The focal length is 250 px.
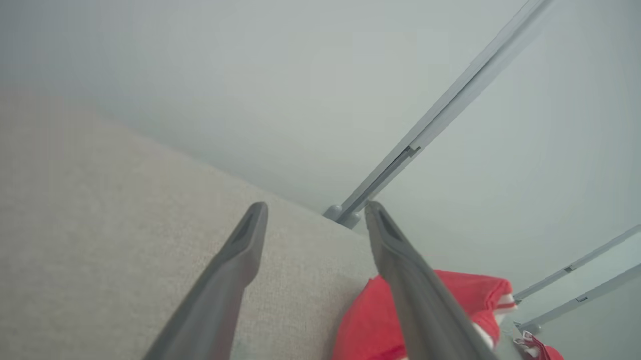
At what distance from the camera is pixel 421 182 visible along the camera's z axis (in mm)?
709

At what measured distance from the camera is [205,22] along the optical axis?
424 millimetres

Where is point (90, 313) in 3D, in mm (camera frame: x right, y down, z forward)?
(-128, 67, 130)

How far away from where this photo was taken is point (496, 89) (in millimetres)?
554

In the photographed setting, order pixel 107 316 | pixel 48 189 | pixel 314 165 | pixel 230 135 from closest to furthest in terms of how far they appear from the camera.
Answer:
pixel 107 316 → pixel 48 189 → pixel 230 135 → pixel 314 165

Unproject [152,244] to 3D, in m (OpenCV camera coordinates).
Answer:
(-0.122, 0.038, 0.176)

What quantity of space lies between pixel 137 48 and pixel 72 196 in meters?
0.41

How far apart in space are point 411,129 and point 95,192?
0.60 metres

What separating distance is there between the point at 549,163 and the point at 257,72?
0.83 meters

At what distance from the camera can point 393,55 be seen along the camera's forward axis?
19.23 inches

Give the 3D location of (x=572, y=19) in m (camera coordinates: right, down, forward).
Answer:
(0.511, -0.352, 0.463)

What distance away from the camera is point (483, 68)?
527 mm

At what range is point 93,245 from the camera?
0.500 ft

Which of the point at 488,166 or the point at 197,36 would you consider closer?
the point at 197,36

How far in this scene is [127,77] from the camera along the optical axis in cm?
44.7

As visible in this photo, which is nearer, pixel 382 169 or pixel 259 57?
pixel 259 57

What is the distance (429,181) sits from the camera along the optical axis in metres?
0.71

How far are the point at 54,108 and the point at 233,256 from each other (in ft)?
0.83

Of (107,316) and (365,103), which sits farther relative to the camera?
(365,103)

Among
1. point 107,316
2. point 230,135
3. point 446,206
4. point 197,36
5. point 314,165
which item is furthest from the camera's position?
point 446,206

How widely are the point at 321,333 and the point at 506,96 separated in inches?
25.95

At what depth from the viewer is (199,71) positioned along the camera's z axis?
18.68 inches

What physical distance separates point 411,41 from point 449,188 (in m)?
0.44
